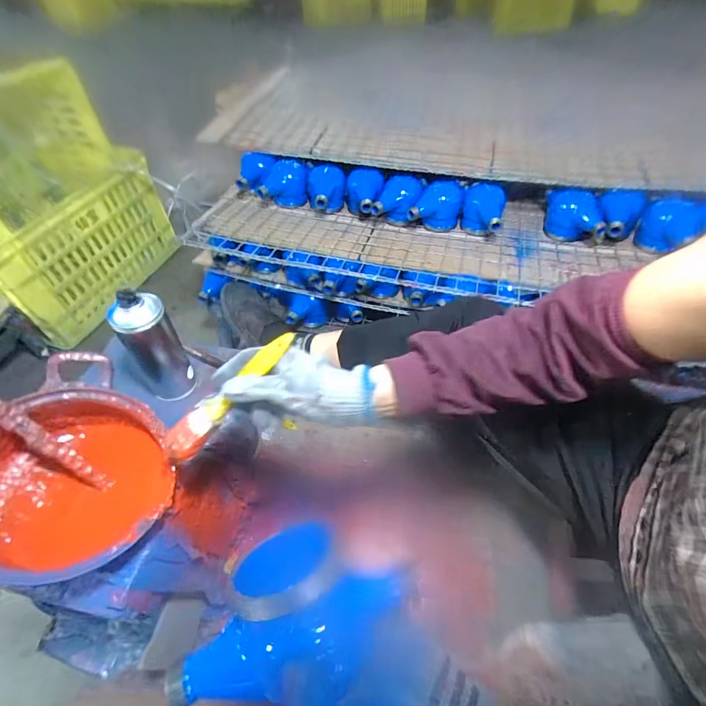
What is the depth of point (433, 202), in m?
0.77
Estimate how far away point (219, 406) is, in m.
0.37
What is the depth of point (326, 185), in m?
0.79
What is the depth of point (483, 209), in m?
0.76
